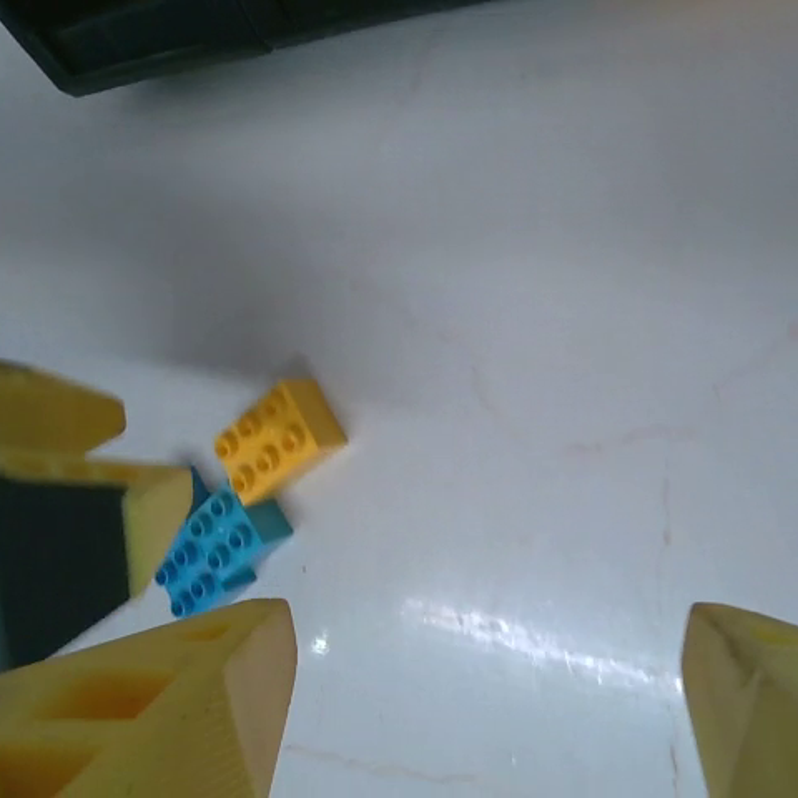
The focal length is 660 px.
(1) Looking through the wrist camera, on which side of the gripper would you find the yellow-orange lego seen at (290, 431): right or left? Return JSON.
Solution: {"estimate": "left"}
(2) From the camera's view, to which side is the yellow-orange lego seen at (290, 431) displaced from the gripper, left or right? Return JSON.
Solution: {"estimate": "left"}
